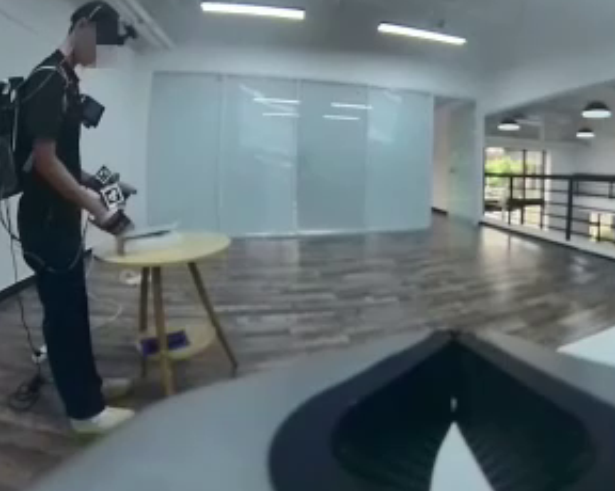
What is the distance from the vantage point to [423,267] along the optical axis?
301.2 cm

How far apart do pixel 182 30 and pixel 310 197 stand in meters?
2.895

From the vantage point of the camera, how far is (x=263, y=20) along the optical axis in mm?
4040

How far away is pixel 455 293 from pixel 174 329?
73.95 inches

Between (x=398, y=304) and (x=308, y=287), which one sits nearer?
(x=398, y=304)

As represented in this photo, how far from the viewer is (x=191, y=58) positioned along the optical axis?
412.9 cm

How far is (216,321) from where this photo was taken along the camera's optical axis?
1.692 metres

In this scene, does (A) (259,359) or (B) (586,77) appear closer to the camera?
(A) (259,359)

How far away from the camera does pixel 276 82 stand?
4.261 m

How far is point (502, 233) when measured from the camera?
413.6 centimetres

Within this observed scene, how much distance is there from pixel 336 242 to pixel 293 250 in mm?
619

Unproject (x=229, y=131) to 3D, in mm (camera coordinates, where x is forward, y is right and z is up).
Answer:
(4384, -1097, 1465)

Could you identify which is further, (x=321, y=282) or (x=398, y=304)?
(x=321, y=282)

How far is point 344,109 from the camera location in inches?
171.83

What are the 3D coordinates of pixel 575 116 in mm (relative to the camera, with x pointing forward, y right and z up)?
(3610, 4113, 1979)

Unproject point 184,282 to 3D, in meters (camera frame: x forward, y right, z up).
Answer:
(2.936, -1.035, -0.324)

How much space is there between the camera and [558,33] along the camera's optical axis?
8.431 ft

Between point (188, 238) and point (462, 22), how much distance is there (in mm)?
4701

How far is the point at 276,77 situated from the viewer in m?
4.244

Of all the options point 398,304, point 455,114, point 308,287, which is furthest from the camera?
point 455,114

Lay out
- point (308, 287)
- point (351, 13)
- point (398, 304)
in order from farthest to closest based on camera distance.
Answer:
point (351, 13), point (308, 287), point (398, 304)

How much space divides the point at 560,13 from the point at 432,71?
2.134 m

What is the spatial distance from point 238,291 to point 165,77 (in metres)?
3.217
